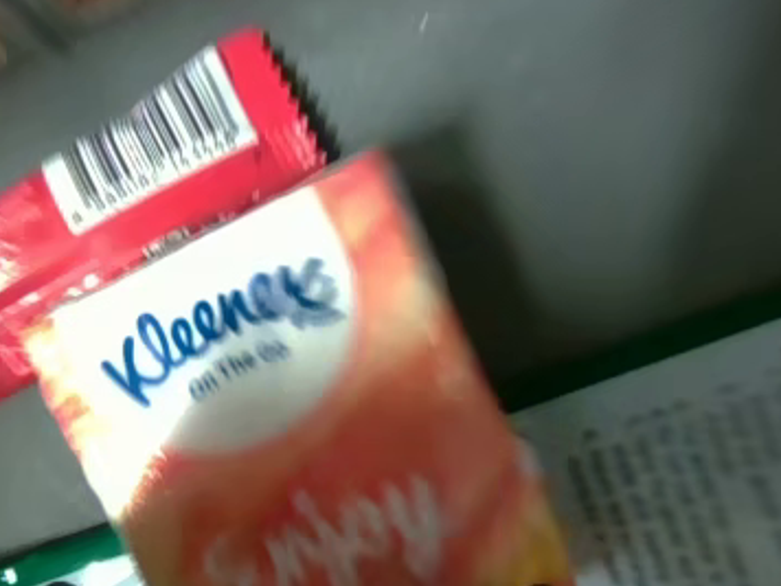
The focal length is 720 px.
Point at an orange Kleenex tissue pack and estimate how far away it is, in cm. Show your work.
Location: (314, 477)
Endpoints: (143, 573), (494, 403)
Apparent span = √((494 − 143)² + (573 − 403)²) = 390 px
True span ≈ 5.0 cm
Distance = focal length × true span ÷ apparent span = 720 × 5.0 ÷ 390 = 9.2 cm
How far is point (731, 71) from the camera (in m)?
0.104
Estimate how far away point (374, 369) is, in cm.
8.6
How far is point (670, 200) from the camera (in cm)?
10.7
